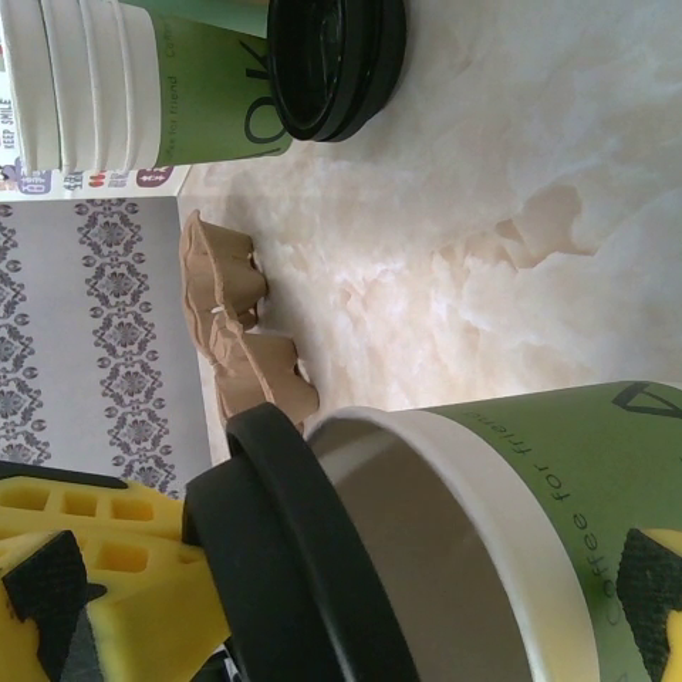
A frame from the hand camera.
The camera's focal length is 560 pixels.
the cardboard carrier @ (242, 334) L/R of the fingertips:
left
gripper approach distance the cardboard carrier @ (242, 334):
271 mm
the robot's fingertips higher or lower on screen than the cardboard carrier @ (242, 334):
lower
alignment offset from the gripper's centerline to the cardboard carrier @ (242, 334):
71 mm to the left / 82 mm down
